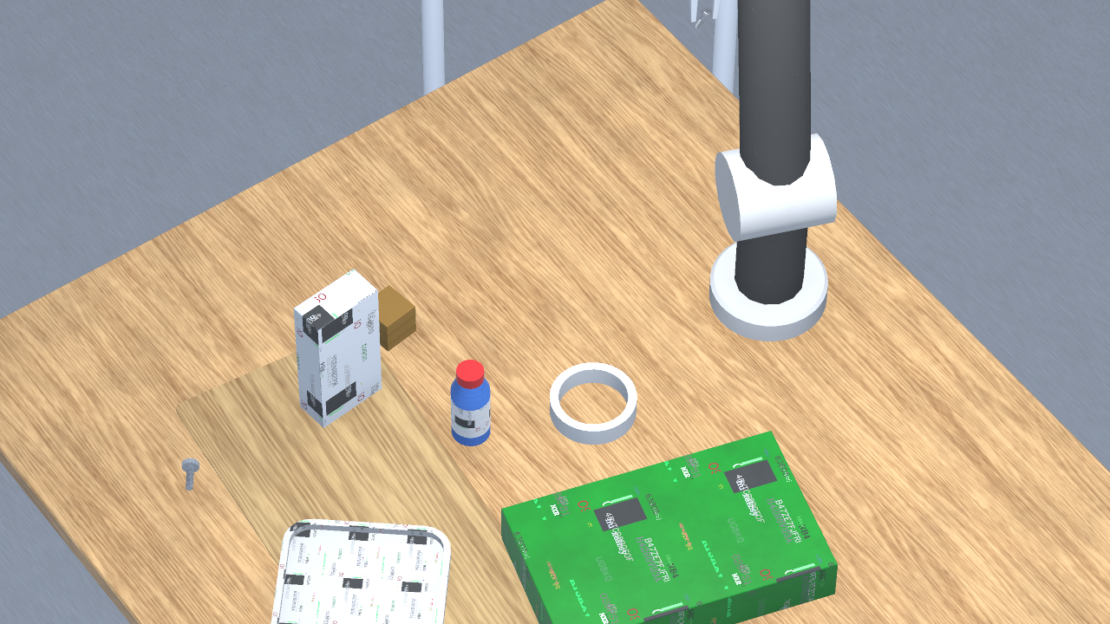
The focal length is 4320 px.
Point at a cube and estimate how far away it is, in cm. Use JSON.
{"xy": [395, 318], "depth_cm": 473.7}
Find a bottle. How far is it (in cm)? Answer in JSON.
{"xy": [470, 405], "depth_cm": 462.6}
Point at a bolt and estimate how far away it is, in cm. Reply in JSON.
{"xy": [190, 469], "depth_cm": 464.4}
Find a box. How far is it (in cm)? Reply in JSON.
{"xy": [338, 347], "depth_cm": 461.2}
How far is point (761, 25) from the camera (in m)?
4.482
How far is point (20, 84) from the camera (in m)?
5.870
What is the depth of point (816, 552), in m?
4.526
